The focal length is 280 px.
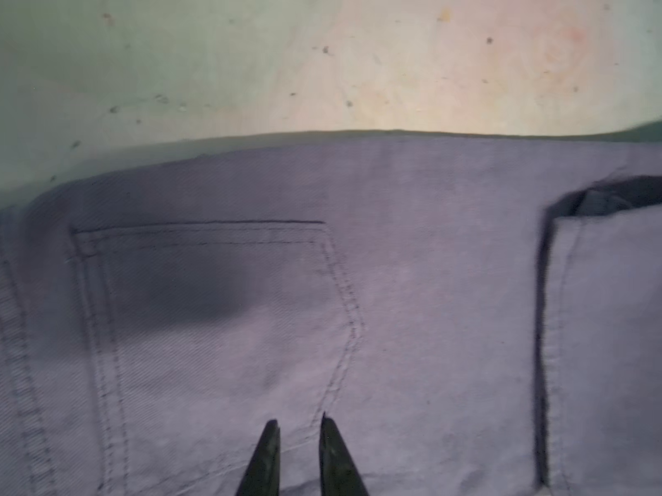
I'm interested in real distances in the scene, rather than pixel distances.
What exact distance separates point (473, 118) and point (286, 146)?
117 millimetres

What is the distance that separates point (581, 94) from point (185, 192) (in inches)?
10.07

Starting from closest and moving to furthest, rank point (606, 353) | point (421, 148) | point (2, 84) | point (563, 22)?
1. point (2, 84)
2. point (421, 148)
3. point (563, 22)
4. point (606, 353)

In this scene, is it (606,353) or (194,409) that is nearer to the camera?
(194,409)

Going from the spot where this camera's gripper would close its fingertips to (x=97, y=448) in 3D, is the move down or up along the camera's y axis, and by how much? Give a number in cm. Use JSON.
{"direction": "down", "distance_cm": 2.8}

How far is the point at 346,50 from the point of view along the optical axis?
150 millimetres

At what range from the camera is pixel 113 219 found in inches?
4.40

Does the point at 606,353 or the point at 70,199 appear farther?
the point at 606,353

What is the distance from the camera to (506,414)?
20.3 cm

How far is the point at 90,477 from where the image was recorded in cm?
10.9

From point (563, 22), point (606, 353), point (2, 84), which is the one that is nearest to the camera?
point (2, 84)

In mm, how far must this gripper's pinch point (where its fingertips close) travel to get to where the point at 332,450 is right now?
21

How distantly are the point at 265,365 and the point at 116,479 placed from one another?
0.082 metres

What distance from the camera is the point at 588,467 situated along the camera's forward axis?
0.227 meters

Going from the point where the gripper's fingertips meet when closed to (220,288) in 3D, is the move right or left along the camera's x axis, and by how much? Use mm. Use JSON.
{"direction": "left", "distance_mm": 44}

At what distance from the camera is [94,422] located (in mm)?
108

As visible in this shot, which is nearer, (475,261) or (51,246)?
(51,246)

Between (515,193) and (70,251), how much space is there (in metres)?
0.245

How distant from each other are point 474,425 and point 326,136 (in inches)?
7.74

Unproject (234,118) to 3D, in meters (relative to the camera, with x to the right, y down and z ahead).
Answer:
(-0.048, -0.059, 0.134)

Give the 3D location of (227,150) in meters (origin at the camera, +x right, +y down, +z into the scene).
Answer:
(-0.052, -0.045, 0.135)

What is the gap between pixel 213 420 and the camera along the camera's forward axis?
0.438 feet

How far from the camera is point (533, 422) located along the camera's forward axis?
21.3 cm

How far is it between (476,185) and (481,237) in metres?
0.031

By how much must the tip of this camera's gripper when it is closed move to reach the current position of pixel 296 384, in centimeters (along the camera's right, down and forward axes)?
(-0.8, 1.4, 5.7)

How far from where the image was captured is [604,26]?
0.682ft

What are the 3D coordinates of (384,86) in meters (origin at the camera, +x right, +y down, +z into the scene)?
(0.028, -0.081, 0.159)
